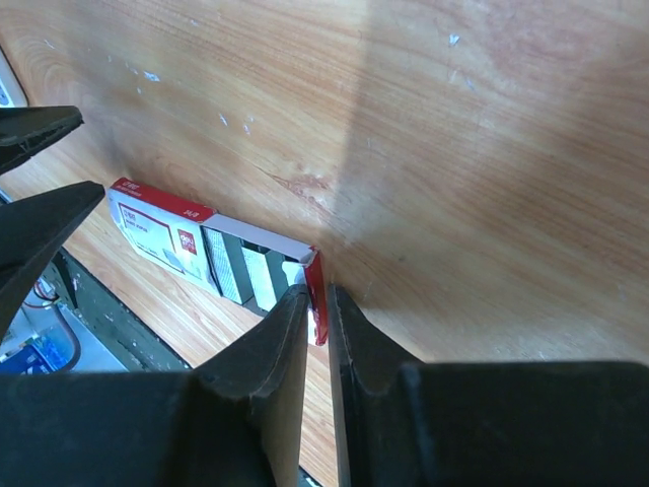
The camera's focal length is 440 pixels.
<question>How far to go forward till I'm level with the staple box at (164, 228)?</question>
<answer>about 4.3 cm</answer>
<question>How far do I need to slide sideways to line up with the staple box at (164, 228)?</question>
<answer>left: 6.2 cm</answer>
